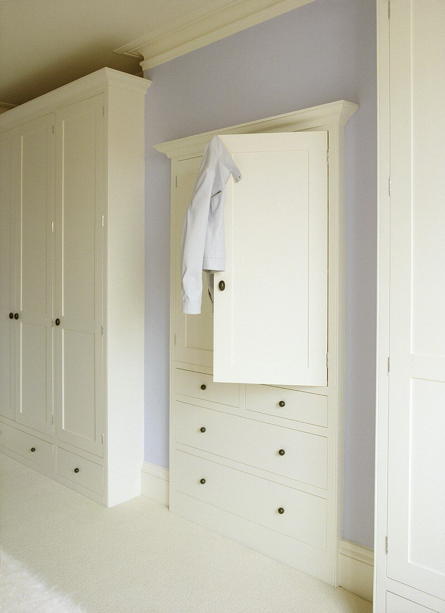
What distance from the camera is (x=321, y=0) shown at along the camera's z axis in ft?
7.93

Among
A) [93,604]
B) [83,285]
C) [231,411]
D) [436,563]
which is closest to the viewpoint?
[436,563]

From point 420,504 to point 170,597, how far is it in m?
1.14

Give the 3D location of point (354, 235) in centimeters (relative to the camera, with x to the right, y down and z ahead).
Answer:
(57, -31, 235)

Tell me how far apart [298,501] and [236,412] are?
0.52 metres

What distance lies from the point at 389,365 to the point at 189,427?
1.40 m

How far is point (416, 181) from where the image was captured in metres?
1.85

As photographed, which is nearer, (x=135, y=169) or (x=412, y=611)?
(x=412, y=611)

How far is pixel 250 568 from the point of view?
8.28 feet

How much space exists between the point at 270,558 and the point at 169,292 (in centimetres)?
152

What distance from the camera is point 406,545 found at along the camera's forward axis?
190 centimetres

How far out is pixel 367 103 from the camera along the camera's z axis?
7.48 ft

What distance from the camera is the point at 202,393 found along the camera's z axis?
2.92 meters

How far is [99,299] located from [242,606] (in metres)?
1.79

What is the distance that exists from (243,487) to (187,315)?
37.3 inches

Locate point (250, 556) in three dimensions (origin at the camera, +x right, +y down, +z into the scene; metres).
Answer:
(0.14, 1.21, 2.63)

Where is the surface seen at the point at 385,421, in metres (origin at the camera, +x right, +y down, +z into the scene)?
(0.58, 0.41, 1.94)

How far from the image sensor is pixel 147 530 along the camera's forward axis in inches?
114

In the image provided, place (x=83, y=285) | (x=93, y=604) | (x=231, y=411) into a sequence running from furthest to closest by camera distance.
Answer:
(x=83, y=285)
(x=231, y=411)
(x=93, y=604)

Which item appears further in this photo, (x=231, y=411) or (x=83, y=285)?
(x=83, y=285)

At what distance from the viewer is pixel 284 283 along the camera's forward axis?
2.40 meters

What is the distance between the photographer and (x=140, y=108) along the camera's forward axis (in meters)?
3.28
